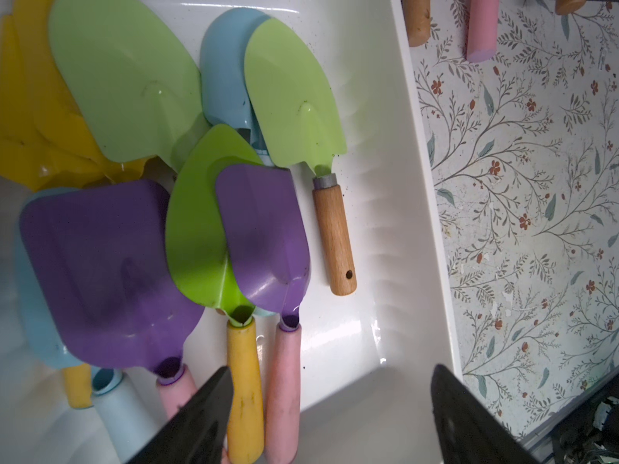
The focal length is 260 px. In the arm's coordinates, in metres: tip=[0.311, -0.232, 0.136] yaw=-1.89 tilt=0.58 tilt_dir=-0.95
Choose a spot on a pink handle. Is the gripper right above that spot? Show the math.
Pink handle: pixel (282, 395)
Spot straight below the gripper: (287, 315)
Error right in the picture ≈ -0.002 m
Error up in the picture ≈ -0.051 m
Picture right, in the arm's axes = (cos(yaw), sin(yaw)) = (cos(-1.89), sin(-1.89)) = (-0.314, -0.949)
Picture up, in the arm's axes = (-sin(yaw), cos(yaw)) = (0.949, -0.314)
Move = error right * picture right + error up * picture up = -0.002 * (-0.314, -0.949) + (-0.051) * (0.949, -0.314) = (-0.048, 0.018) m
Target = tip + move = (0.311, -0.232) + (-0.048, 0.018) = (0.263, -0.214) m
Distance to move = sqrt((-0.048)^2 + 0.018^2) = 0.051 m
Lined up (within 0.02 m)? 0.051 >= 0.02, so no
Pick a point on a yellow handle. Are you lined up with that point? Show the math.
Yellow handle: pixel (76, 376)
Spot straight below the gripper: (287, 315)
Error right in the picture ≈ -0.112 m
Error up in the picture ≈ -0.022 m
Picture right, in the arm's axes = (cos(yaw), sin(yaw)) = (cos(-1.89), sin(-1.89)) = (-0.314, -0.949)
Picture up, in the arm's axes = (-sin(yaw), cos(yaw)) = (0.949, -0.314)
Move = error right * picture right + error up * picture up = -0.112 * (-0.314, -0.949) + (-0.022) * (0.949, -0.314) = (0.014, 0.113) m
Target = tip + move = (0.311, -0.232) + (0.014, 0.113) = (0.325, -0.119) m
Distance to move = sqrt(0.014^2 + 0.113^2) = 0.114 m
Lined up (within 0.02 m)? 0.114 >= 0.02, so no
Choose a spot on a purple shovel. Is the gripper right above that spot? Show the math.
Purple shovel: pixel (257, 198)
Spot straight below the gripper: (287, 315)
Error right in the picture ≈ -0.019 m
Error up in the picture ≈ 0.068 m
Picture right, in the arm's axes = (cos(yaw), sin(yaw)) = (cos(-1.89), sin(-1.89)) = (-0.314, -0.949)
Picture up, in the arm's axes = (-sin(yaw), cos(yaw)) = (0.949, -0.314)
Move = error right * picture right + error up * picture up = -0.019 * (-0.314, -0.949) + 0.068 * (0.949, -0.314) = (0.070, -0.003) m
Target = tip + move = (0.311, -0.232) + (0.070, -0.003) = (0.381, -0.235) m
Distance to move = sqrt(0.070^2 + (-0.003)^2) = 0.070 m
Lined up (within 0.02 m)? 0.070 >= 0.02, so no
